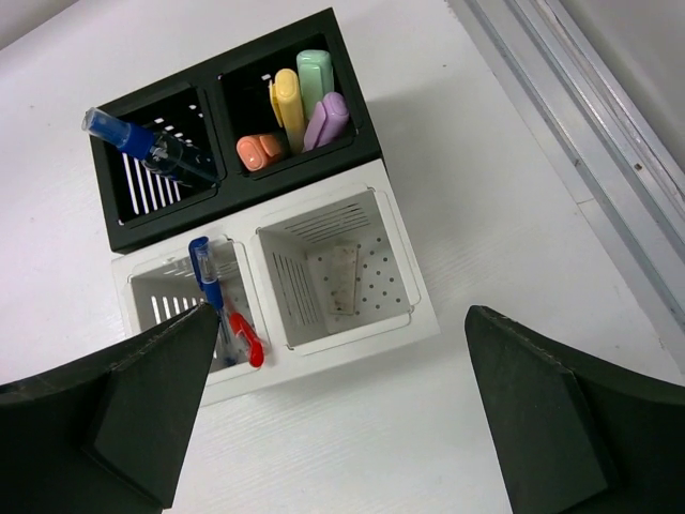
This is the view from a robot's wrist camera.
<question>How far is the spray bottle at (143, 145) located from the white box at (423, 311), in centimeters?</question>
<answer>~22 centimeters</answer>
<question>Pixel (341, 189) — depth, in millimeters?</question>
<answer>~248 millimeters</answer>
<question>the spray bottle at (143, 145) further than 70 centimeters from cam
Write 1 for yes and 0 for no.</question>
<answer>0</answer>
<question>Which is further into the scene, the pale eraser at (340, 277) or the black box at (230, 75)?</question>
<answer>the pale eraser</answer>
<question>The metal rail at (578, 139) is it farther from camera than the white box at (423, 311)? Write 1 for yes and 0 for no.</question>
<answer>1</answer>
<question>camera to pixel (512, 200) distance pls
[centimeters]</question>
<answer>~35 centimeters</answer>
